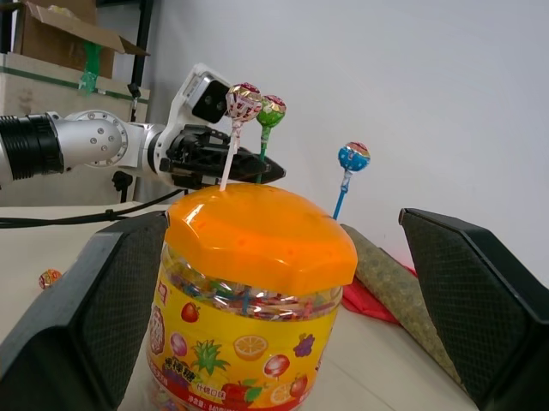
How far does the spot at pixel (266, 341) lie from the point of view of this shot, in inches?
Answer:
about 8.1 in
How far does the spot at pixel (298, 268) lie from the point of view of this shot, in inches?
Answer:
about 7.7 in
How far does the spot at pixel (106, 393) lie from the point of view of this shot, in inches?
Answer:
about 2.5 in
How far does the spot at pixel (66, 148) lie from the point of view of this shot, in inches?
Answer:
about 12.3 in
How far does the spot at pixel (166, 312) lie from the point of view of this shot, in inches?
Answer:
about 8.7 in
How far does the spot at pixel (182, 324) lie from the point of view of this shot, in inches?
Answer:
about 8.3 in
